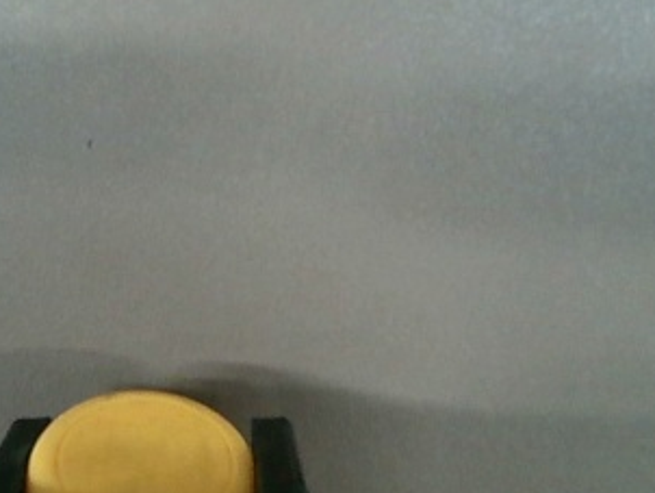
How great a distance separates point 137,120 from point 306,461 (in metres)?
0.08

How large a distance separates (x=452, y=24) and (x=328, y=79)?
0.081ft

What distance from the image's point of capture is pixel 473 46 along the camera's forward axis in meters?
0.16

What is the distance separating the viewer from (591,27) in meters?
0.16

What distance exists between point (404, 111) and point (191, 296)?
0.05 metres

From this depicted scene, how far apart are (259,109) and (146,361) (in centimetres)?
5.5

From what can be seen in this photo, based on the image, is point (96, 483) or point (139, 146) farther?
point (139, 146)

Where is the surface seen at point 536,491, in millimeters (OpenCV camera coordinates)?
(41, 48, 179)

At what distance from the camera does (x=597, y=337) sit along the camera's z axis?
17.2 cm

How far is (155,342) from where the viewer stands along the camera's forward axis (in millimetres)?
166

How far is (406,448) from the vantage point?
6.92 inches

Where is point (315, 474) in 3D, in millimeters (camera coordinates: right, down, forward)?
(-3, 45, 176)

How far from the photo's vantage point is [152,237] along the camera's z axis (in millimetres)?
162

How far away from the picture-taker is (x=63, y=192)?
0.16 metres

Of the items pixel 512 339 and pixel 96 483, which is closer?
pixel 96 483

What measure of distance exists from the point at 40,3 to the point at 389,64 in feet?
0.22

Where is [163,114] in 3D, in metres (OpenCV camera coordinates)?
(-0.031, -0.025, 0.157)

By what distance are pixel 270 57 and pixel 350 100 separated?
1.7 cm

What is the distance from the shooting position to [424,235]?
165 millimetres

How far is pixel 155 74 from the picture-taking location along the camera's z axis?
155 millimetres
